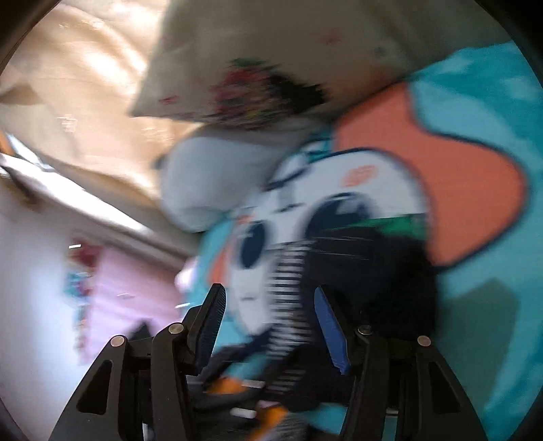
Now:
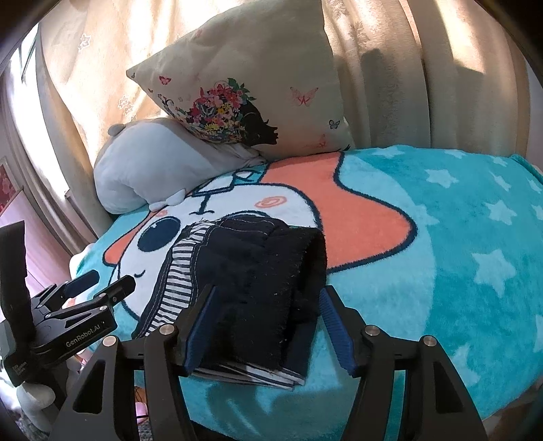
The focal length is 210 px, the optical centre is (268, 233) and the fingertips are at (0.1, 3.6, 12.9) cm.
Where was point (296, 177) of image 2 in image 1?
[373, 133]
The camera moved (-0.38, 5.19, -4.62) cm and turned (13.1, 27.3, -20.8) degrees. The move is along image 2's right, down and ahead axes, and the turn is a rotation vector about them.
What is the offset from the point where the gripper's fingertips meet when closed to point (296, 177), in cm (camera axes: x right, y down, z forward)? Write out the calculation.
Same point in image 1: (373, 133)
Lens distortion: too large to triangulate
Depth ~ 30.9 cm
Right of the camera ~ 4.3 cm
Down from the camera ~ -8.5 cm
From the fingertips = (right, down, depth) - fingertips = (4.3, -8.5, 30.9) - (0.1, 3.6, 12.9) = (4.2, -12.1, 18.0) cm
Is that point where the fingertips would close? no
